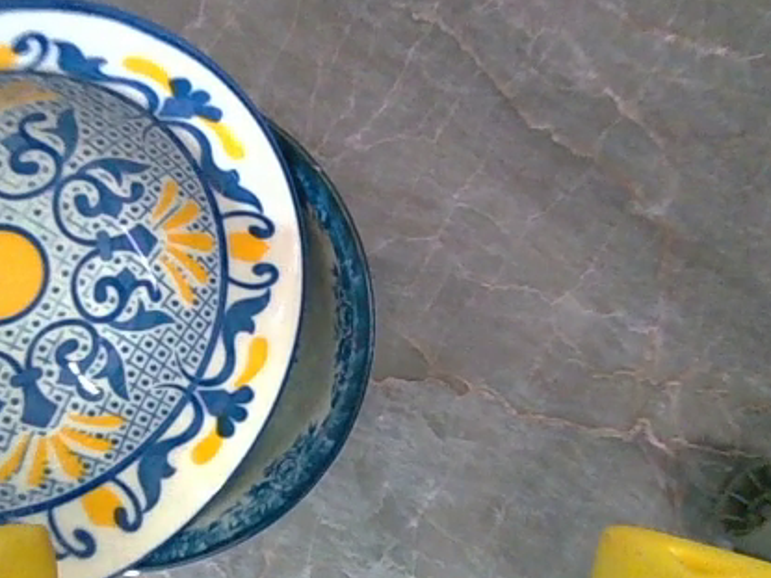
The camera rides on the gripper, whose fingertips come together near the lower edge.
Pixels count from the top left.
- How far away along the pointing direction is the patterned bowl located at (x=106, y=242) from the gripper fingertips? Answer in centimetres. Leave out the unit.
= 9.9
- What left/right and up/down correction puts the patterned bowl located at (x=106, y=242) dead ahead of the jaws? Answer in centimetres.
= left: 5.4 and up: 0.4
